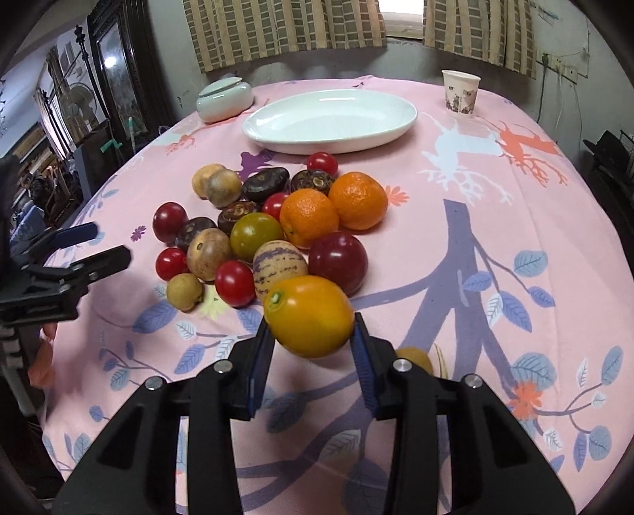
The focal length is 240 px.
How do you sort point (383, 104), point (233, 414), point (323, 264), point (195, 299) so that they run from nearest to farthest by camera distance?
point (233, 414) < point (323, 264) < point (195, 299) < point (383, 104)

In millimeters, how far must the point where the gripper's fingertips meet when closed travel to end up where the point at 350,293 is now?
35

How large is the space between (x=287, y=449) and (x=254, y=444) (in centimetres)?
2.0

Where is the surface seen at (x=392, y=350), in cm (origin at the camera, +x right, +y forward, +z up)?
(3.0, 8.6, -3.5)

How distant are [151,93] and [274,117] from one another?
1.30 metres

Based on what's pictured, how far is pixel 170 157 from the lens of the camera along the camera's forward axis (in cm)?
36.9

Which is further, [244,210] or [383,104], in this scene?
[383,104]

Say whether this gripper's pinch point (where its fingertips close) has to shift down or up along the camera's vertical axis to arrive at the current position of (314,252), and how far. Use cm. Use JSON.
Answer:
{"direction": "up", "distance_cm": 4.0}

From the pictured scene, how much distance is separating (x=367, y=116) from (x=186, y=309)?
14.12 inches

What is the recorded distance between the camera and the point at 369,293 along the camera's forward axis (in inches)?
6.25

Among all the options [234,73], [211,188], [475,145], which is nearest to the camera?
[211,188]

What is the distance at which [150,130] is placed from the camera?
3.617ft

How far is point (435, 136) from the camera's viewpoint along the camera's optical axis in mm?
280

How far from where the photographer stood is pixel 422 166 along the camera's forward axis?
0.24 metres

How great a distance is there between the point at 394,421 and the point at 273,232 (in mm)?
146

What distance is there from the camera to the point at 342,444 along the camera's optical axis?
0.10m

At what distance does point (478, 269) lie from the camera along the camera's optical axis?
0.15 metres

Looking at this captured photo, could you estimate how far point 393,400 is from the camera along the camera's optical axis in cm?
6.4

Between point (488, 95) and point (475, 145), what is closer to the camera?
point (475, 145)

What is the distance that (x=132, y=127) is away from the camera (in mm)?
1099

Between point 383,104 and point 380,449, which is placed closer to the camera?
point 380,449

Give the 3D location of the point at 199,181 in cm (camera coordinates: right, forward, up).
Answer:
(-13.1, 24.6, 8.8)

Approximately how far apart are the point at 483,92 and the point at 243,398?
2.477 feet

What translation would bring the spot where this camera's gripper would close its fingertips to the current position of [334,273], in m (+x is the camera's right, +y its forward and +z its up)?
(0.011, 0.014, 0.028)

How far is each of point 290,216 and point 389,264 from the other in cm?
7.9

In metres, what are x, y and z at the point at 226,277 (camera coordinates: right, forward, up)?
(-0.059, 0.156, -0.013)

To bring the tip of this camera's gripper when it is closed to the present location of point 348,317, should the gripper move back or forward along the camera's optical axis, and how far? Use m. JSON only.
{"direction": "back", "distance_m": 0.027}
